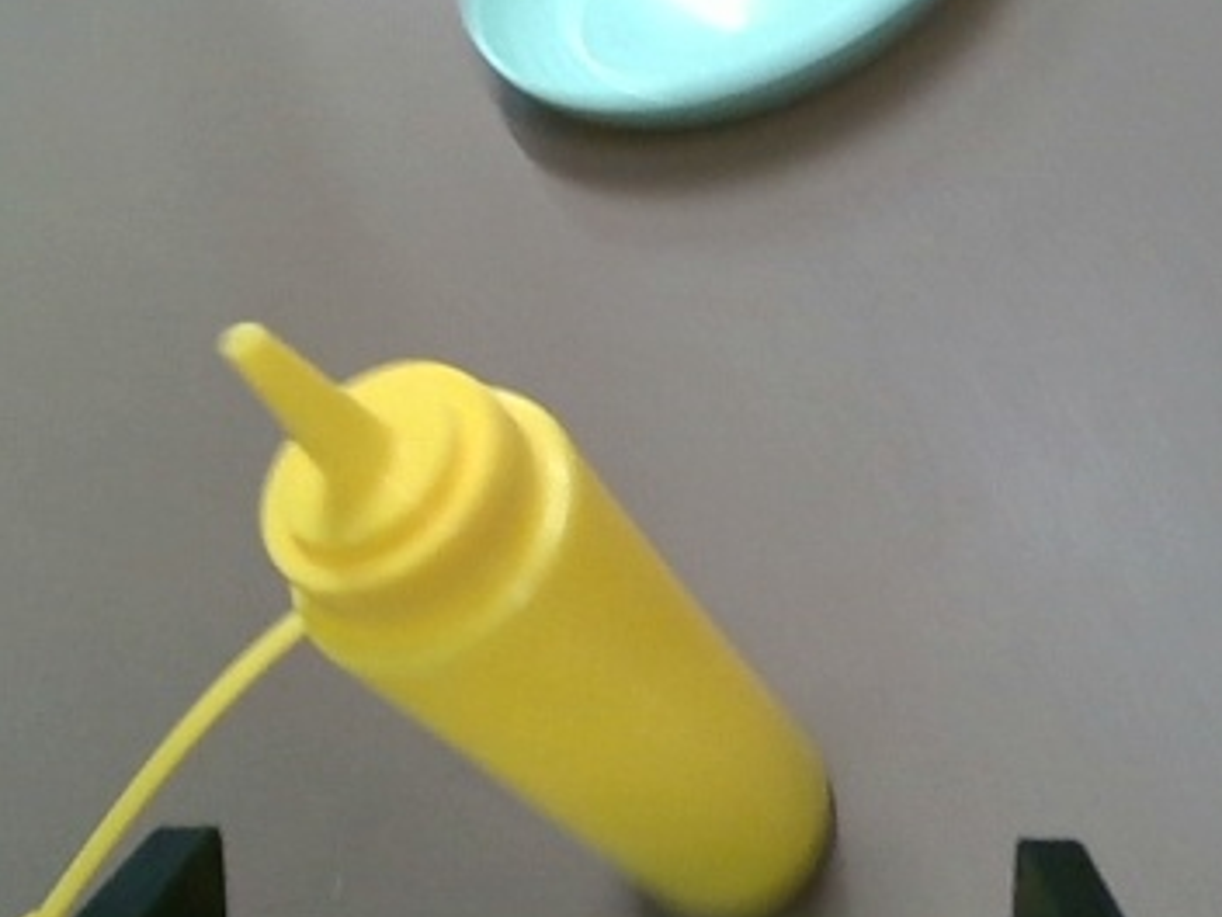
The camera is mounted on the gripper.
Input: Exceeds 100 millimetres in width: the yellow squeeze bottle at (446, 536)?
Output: no
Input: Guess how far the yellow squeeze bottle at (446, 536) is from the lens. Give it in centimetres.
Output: 17.5 centimetres
